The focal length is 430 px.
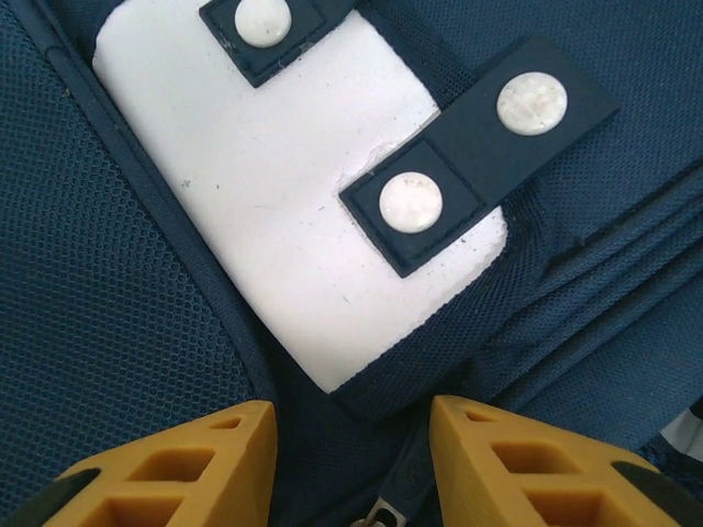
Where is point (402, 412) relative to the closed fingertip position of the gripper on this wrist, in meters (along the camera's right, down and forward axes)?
(0.011, 0.000, 0.008)

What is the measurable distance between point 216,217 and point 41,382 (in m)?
0.054

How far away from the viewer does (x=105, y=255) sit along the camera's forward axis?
99 mm

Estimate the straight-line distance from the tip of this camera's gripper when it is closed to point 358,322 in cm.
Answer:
2.2

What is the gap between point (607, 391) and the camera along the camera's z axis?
9.4 centimetres

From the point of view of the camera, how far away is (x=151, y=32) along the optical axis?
0.357 ft

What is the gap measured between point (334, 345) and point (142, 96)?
3.09 inches

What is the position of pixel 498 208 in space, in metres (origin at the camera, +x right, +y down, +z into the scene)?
(0.034, -0.013, 0.098)

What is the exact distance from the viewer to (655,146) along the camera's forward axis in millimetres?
97

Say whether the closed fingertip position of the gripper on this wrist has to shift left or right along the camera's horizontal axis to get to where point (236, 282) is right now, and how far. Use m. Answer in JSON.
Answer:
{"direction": "left", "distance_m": 0.028}

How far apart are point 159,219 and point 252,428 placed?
0.174ft

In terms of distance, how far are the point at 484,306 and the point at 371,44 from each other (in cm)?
6.8

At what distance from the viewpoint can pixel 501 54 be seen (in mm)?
102

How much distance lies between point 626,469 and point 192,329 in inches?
3.30

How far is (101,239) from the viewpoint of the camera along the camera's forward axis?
0.098m

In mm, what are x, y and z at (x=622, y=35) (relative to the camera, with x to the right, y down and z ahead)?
(64, -53, 100)

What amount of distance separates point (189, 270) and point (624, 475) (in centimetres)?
8.9

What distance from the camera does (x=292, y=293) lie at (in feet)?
0.329

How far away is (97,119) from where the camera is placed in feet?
0.337

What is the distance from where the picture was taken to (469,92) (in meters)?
0.097

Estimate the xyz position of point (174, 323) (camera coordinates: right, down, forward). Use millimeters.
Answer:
(-39, 13, 96)

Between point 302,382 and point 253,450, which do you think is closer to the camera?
point 253,450
